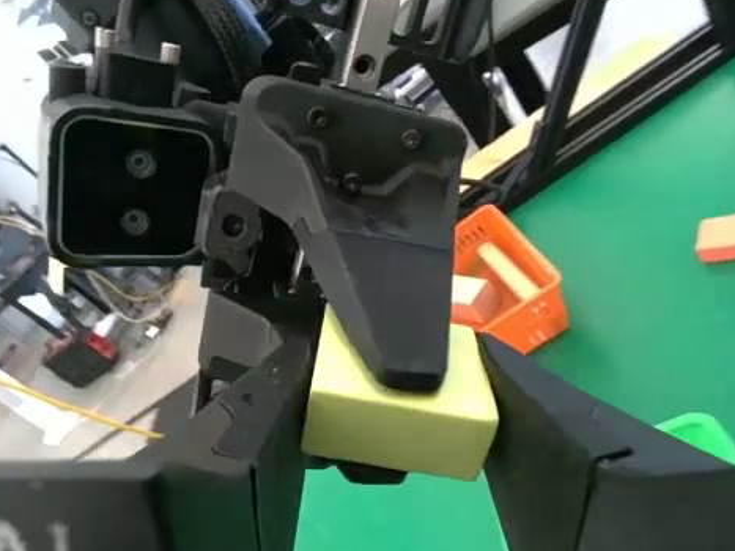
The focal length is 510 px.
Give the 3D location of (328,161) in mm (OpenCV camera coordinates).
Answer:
(-10, -28, 127)

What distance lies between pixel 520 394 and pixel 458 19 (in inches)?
4.23

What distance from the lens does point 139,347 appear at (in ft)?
11.488

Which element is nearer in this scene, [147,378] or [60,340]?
[147,378]

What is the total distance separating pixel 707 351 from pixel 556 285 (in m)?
0.097

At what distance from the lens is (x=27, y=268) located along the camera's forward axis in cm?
342.5

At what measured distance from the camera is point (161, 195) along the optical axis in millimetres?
155

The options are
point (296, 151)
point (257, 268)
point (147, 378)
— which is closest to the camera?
point (296, 151)

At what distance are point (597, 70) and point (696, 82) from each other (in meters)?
0.144

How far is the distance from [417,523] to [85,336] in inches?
143.70

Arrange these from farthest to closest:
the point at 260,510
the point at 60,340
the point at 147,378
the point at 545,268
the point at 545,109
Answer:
1. the point at 60,340
2. the point at 147,378
3. the point at 545,109
4. the point at 545,268
5. the point at 260,510

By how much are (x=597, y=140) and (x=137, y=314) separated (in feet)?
12.326

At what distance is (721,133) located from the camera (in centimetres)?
43.8

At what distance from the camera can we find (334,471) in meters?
0.445

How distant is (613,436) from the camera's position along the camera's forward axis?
0.215 ft

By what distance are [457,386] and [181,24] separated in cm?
16.2

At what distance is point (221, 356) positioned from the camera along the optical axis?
0.489 feet

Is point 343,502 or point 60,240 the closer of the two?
point 60,240

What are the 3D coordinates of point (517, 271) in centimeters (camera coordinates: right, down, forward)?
(12.6, -0.3, 43.7)

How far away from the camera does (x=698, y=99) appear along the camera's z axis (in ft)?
1.595

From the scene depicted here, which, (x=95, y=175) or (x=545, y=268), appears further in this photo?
(x=545, y=268)

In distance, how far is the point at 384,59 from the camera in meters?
0.147

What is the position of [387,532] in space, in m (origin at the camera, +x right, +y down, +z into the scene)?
(0.015, 0.188, 0.370)
